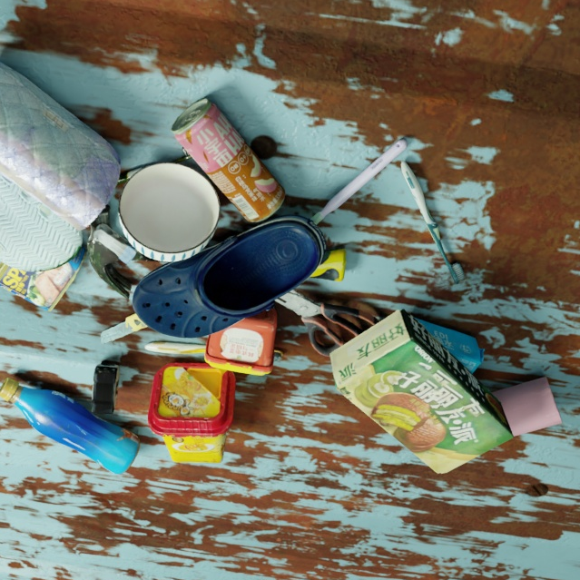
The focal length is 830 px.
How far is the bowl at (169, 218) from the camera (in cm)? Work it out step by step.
Endpoints: (118, 211), (220, 211)
Actual size ≈ 11.9 cm
Size in the image = 220 - 118 = 102 px
Depth = focal length * actual size / size in the image = 830 * 11.9 / 102 = 96.8 cm
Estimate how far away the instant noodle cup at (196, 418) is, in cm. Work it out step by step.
Endpoints: (191, 362), (191, 462)
Actual size ≈ 14.0 cm
Size in the image = 462 - 362 = 100 px
Depth = focal length * actual size / size in the image = 830 * 14.0 / 100 = 116.2 cm
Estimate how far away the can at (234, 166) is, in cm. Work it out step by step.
Endpoints: (185, 110), (273, 214)
Actual size ≈ 15.6 cm
Size in the image = sqrt((273 - 185)^2 + (214 - 110)^2) = 136 px
Depth = focal length * actual size / size in the image = 830 * 15.6 / 136 = 95.2 cm
